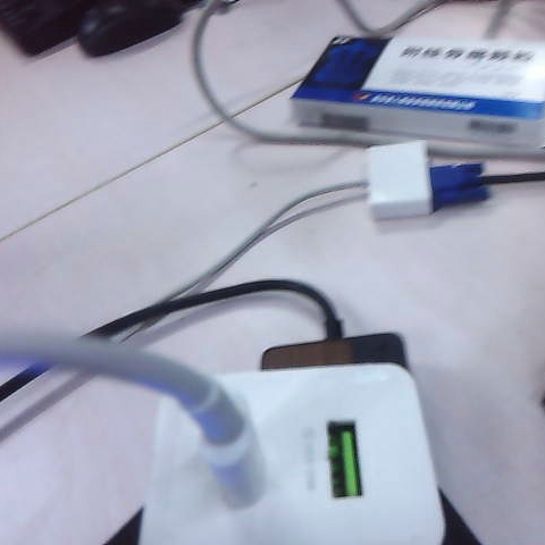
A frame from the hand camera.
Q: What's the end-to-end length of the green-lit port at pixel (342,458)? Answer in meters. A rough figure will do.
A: 0.01
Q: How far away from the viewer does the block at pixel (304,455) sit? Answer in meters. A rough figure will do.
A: 0.08
